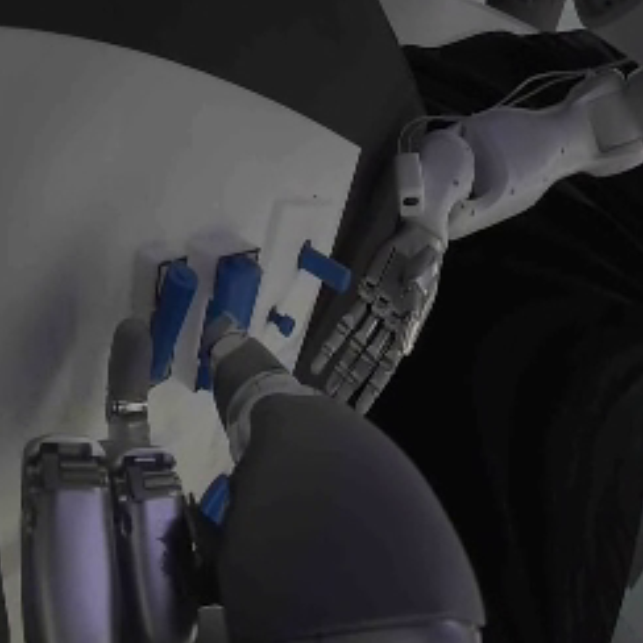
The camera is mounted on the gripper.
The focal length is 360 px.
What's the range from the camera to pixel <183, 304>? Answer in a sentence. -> Pixel <183, 304> sits about 14.1 centimetres away.
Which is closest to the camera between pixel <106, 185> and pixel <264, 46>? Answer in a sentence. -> Pretty sure it's pixel <106, 185>.
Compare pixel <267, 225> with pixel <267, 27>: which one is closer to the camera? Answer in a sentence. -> Pixel <267, 27> is closer.
